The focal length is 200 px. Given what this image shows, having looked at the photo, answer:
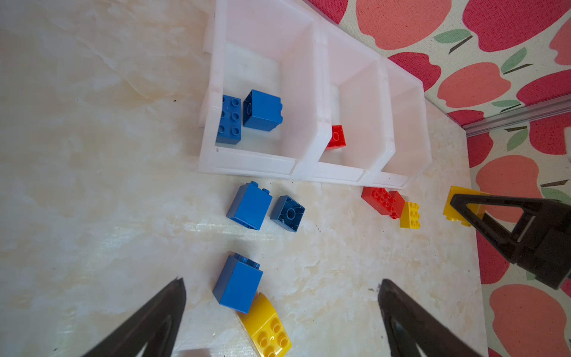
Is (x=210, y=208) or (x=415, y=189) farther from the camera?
(x=415, y=189)

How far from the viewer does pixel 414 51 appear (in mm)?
453

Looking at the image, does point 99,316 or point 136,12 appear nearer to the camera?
point 99,316

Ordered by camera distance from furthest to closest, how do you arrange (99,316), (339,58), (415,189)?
(415,189), (339,58), (99,316)

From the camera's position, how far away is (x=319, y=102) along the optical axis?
0.219 m

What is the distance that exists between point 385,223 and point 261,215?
0.266 m

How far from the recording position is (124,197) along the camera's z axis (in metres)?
0.184

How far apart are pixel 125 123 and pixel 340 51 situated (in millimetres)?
269

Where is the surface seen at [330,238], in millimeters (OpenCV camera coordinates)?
(72, 88, 298)

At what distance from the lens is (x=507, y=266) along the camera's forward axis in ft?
1.800

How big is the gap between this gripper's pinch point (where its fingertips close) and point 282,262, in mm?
168

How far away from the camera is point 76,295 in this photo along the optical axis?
159 mm

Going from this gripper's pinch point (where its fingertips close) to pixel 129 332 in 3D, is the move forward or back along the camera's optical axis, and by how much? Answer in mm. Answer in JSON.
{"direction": "back", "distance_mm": 32}

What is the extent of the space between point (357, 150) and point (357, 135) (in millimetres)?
22

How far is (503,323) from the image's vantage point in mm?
533

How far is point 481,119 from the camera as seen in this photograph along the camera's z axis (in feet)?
2.078

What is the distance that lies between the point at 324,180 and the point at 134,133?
21.7 centimetres

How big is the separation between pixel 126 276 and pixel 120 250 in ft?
0.074

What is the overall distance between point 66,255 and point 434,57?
0.683 metres

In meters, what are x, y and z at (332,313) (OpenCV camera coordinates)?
(0.070, 0.182, 0.281)

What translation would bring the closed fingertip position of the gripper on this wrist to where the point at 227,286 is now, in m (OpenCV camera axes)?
(-0.052, 0.048, 0.093)

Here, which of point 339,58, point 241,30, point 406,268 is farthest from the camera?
point 406,268

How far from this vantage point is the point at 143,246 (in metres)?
0.185

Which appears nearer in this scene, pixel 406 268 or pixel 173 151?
pixel 173 151

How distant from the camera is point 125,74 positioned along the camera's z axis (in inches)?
7.78

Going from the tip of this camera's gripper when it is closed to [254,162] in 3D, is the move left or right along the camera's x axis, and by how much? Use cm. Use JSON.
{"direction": "left", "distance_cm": 3.0}

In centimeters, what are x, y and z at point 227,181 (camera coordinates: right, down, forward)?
(-6.4, 0.7, 23.3)
